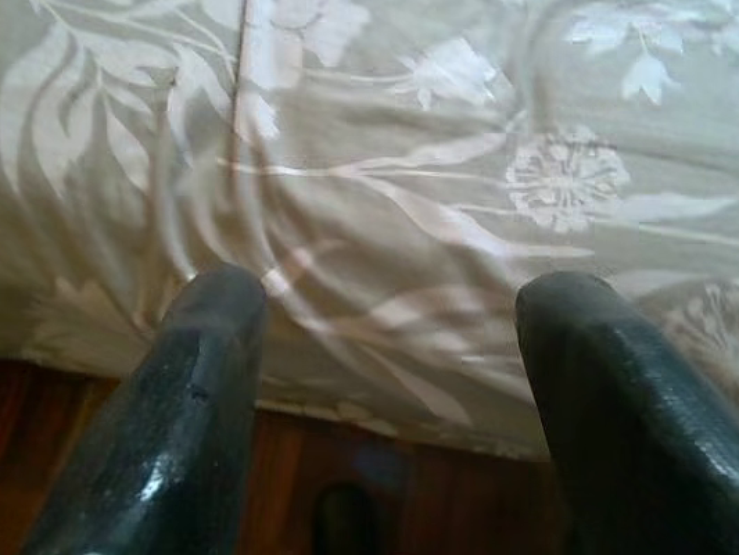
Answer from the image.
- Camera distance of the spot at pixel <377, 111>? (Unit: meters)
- 0.287 meters
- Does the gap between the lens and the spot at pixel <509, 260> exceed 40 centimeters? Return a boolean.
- false
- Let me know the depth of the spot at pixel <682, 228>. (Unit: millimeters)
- 282 millimeters
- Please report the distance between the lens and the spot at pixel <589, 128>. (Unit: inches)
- 11.6 inches
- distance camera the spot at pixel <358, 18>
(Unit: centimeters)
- 30.2 centimeters
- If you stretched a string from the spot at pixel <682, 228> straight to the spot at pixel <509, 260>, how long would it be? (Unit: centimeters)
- 9.0 centimeters
